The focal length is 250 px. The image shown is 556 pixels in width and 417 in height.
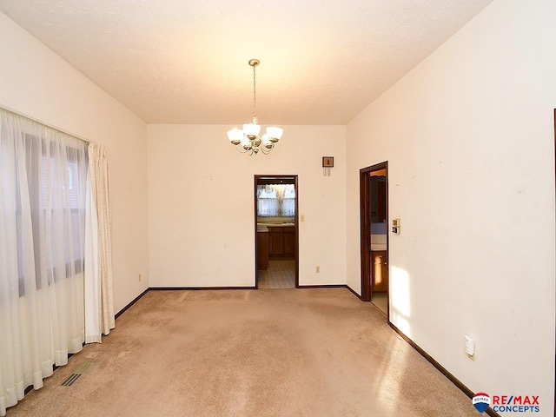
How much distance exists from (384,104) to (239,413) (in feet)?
11.5

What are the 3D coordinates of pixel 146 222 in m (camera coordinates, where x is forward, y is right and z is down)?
(4.34, -2.29, 0.25)

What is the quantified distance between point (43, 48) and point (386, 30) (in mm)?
2916

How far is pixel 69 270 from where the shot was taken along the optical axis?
8.13ft

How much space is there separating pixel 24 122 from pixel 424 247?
370 centimetres

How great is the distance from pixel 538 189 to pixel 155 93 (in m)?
3.76

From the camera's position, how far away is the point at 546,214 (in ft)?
4.70

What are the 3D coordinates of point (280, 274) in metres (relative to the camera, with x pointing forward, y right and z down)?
(5.53, 0.05, 1.47)

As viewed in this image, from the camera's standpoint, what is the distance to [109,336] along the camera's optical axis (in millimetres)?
2861

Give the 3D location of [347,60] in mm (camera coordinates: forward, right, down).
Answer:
(2432, 673, -1443)

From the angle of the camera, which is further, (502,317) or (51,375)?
(51,375)

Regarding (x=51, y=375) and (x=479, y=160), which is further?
(x=51, y=375)

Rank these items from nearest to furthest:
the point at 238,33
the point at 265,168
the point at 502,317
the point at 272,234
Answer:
1. the point at 502,317
2. the point at 238,33
3. the point at 265,168
4. the point at 272,234

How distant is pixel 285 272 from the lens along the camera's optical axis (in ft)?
18.9

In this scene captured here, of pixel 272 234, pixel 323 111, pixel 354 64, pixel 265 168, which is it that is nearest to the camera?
pixel 354 64

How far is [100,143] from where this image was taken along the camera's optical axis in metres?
2.99

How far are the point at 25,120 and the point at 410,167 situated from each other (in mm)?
3548

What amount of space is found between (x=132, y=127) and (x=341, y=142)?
350cm

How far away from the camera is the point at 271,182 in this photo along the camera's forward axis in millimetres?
7523

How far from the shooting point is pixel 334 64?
250 centimetres

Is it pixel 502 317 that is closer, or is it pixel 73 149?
pixel 502 317

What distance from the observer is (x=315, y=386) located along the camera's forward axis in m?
2.05

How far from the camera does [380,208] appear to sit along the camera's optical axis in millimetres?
4539
